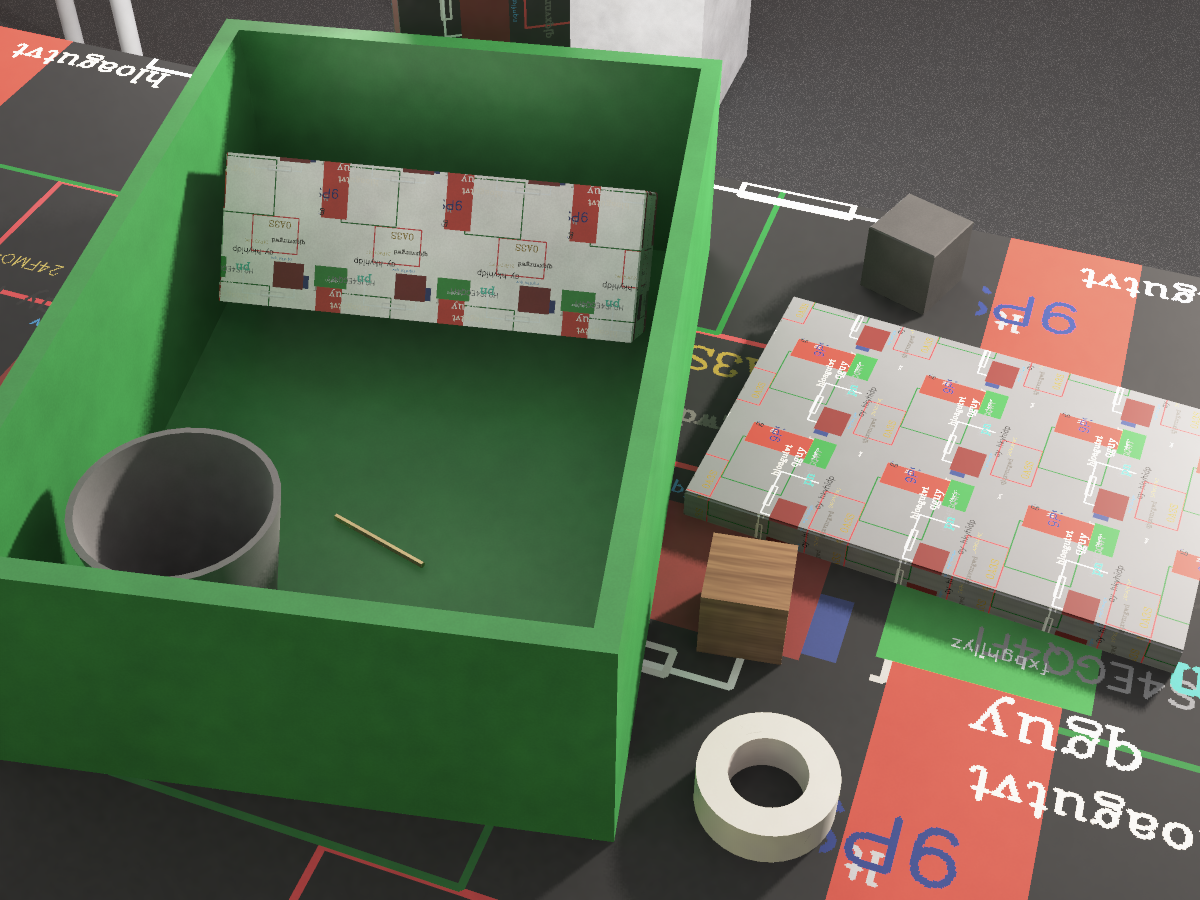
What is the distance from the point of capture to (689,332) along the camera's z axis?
2.503 feet

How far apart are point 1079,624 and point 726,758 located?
17.4cm

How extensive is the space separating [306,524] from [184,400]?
0.11m

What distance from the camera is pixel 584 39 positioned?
237.5 centimetres

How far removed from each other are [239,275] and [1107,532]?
1.410ft

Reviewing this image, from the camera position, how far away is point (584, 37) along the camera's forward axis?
2.37 m

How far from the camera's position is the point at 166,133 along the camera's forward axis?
74.6 cm

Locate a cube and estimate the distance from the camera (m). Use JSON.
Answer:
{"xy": [746, 598], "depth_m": 0.654}

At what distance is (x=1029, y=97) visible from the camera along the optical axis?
2.55 metres

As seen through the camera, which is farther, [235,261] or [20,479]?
[235,261]

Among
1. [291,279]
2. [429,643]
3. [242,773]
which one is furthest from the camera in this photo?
[291,279]

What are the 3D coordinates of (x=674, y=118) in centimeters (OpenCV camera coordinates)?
(3.9, -17.1, 81.2)

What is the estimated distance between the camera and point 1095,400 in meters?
0.77

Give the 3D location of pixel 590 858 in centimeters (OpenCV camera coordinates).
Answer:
(-0.4, 15.9, 60.9)

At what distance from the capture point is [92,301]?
2.210 ft

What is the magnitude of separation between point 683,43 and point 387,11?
0.67 meters

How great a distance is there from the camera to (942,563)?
2.284 ft

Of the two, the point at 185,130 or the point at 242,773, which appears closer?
the point at 242,773
